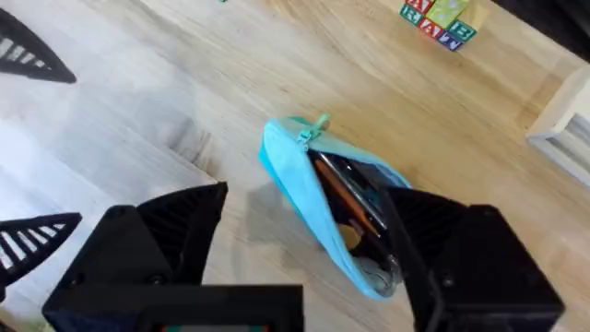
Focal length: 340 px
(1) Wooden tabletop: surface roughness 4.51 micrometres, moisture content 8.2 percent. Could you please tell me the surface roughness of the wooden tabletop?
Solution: The surface roughness of the wooden tabletop is 4.51 micrometres.
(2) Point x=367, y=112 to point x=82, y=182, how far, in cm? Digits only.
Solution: 37.5
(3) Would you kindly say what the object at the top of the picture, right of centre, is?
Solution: It is a multicoloured cube with letters on its squares.
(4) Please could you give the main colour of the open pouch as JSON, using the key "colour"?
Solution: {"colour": "light blue"}
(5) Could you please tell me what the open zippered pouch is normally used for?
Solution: It is normally used for holding and carrying small items such as pens and pencils.
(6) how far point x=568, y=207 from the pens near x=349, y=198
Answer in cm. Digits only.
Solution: 29.0
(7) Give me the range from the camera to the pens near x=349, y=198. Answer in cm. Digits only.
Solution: 38.8
